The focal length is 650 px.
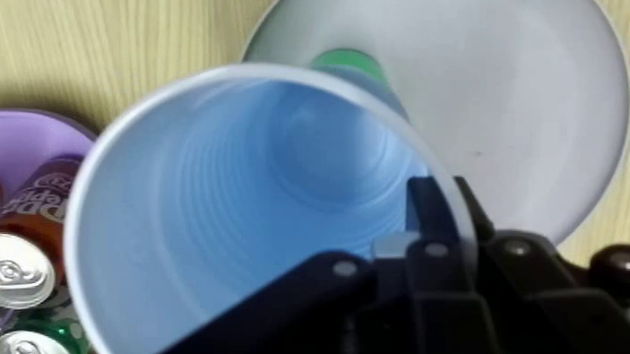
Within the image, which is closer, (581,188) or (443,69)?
(443,69)

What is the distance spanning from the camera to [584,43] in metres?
0.410

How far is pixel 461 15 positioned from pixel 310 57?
0.100 metres

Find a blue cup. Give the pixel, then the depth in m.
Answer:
(206, 185), 0.214 m

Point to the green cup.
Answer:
(349, 60)

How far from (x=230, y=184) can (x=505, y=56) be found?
0.258 meters

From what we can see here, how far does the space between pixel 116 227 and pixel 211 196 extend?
1.87 inches

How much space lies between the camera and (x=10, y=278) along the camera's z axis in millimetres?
396

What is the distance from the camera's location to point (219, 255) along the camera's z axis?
0.691 ft

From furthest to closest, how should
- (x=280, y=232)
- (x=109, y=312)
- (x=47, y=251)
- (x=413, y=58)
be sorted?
(x=413, y=58) → (x=47, y=251) → (x=280, y=232) → (x=109, y=312)

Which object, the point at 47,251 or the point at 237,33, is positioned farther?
the point at 237,33

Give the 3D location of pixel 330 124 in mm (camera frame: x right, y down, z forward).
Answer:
(6, -22, 265)

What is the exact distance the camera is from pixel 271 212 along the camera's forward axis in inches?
9.65

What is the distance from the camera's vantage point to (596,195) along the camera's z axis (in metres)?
0.453

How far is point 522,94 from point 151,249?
31.6cm

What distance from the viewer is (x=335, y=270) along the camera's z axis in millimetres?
120

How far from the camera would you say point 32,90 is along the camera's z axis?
0.455 m

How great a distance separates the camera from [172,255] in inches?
7.63

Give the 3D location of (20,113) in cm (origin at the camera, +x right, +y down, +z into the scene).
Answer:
(-19.6, -4.2, 43.4)
